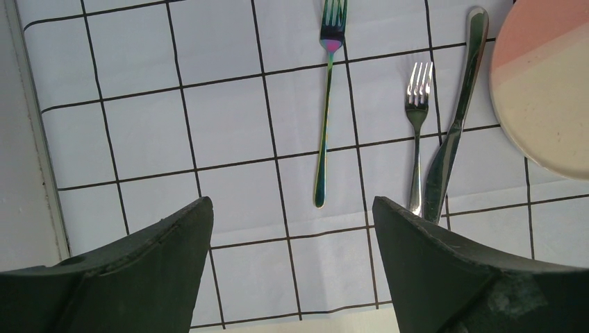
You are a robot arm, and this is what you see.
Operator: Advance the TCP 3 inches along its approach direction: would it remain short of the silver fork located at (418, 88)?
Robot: Yes.
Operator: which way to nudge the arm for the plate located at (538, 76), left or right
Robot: right
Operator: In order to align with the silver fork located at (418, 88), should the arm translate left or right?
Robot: right
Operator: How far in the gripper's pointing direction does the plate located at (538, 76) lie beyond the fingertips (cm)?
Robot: 16
